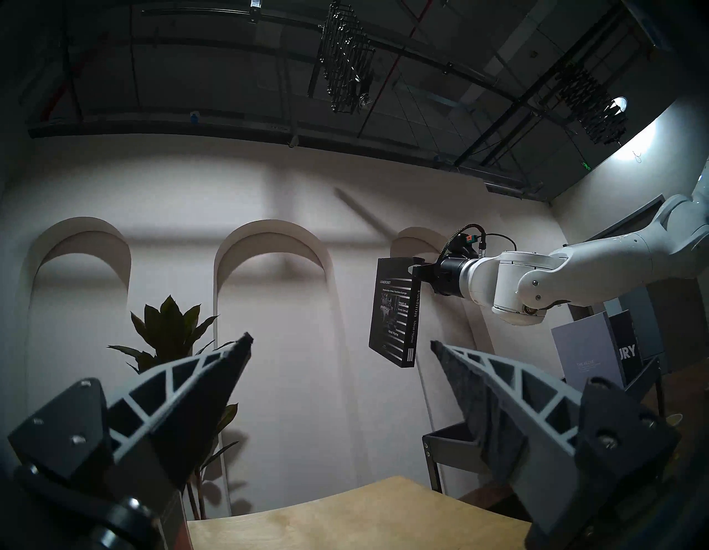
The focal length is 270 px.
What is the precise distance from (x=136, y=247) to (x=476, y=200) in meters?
3.15

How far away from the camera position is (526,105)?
2.10 meters

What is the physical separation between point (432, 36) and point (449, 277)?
167.26 inches

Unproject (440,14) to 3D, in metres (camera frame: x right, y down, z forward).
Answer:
(1.199, -3.333, 2.842)

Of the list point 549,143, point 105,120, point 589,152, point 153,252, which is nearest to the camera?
point 153,252

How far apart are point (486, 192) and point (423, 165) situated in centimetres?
86.2

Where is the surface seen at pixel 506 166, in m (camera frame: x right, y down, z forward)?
(2.764, -1.843, 4.350)

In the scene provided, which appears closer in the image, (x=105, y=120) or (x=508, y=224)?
(x=105, y=120)

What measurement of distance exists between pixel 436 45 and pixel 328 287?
3.71 m

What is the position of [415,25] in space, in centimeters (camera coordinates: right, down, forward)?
(84.1, -306.1, 283.2)

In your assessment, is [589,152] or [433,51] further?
[589,152]

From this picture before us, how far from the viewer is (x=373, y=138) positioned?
4.53 metres

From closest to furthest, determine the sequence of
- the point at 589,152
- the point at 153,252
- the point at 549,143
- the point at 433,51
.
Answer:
the point at 153,252
the point at 433,51
the point at 589,152
the point at 549,143

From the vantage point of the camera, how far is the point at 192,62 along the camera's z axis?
2828 millimetres

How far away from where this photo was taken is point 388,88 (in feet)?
12.35

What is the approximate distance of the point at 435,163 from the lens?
9.570 ft

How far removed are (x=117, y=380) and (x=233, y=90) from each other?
3.65 meters

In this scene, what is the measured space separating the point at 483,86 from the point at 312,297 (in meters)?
2.17

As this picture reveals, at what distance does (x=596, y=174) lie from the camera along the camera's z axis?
3225 mm

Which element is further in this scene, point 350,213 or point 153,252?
point 350,213

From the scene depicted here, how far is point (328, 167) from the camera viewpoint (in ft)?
7.68

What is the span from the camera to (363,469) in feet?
4.98

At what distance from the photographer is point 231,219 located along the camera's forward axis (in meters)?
1.81
